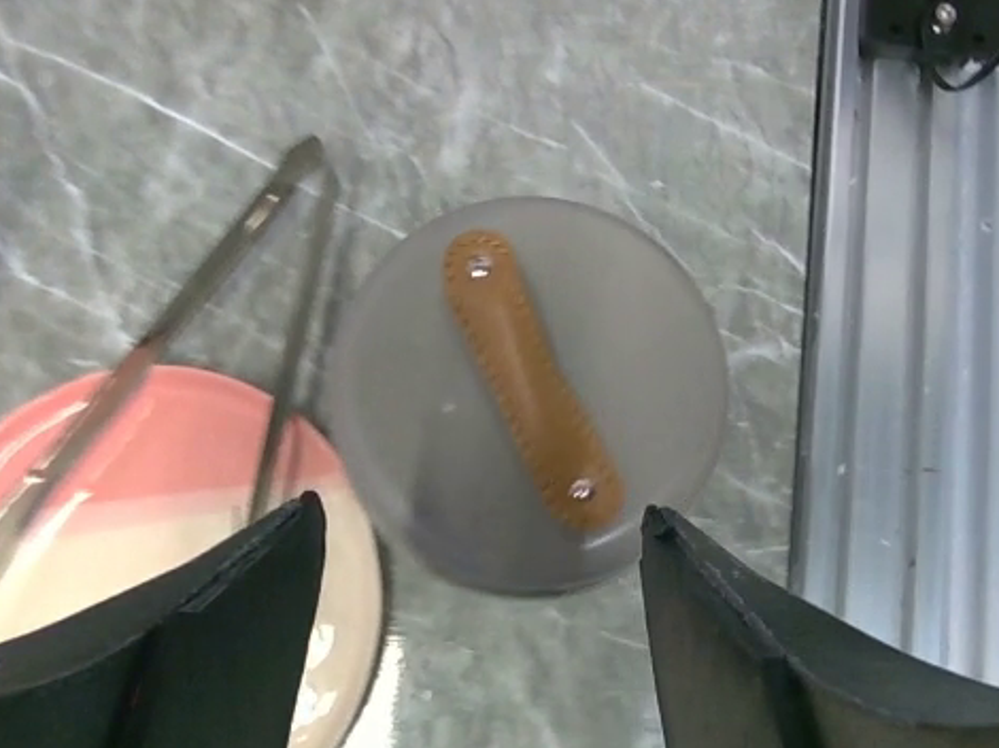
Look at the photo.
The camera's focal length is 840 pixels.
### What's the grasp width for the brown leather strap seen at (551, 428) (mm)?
around 17 millimeters

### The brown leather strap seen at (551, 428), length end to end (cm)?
around 8.3 centimeters

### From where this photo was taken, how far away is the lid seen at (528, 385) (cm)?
around 20.2 centimeters

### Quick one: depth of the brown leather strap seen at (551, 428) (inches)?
around 8.0 inches

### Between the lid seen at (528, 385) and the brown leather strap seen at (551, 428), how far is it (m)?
around 0.012 meters

